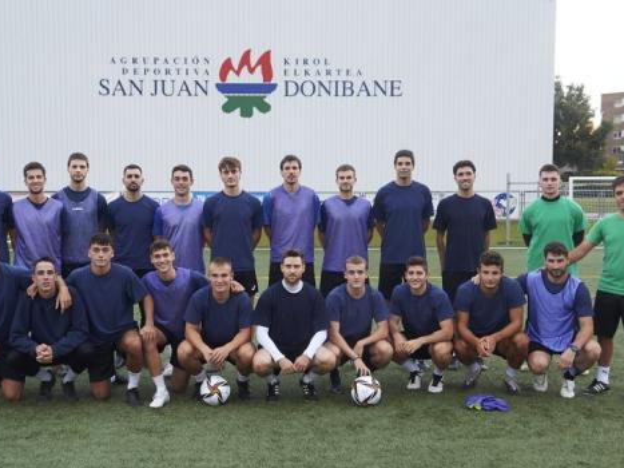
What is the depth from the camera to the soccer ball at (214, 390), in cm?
503.1
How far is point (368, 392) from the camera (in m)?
4.97
